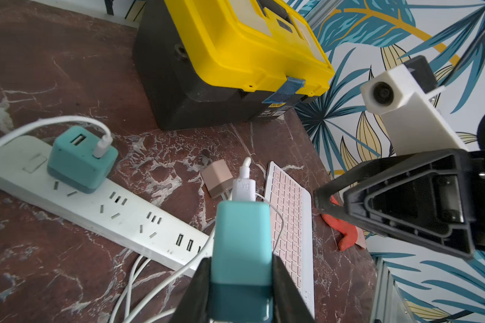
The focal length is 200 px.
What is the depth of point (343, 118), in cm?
63.7
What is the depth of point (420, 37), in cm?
49.1
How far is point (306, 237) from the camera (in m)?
0.419
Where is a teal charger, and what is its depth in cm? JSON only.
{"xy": [82, 170], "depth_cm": 16.3}
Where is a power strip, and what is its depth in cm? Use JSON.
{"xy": [112, 212], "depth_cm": 19.4}
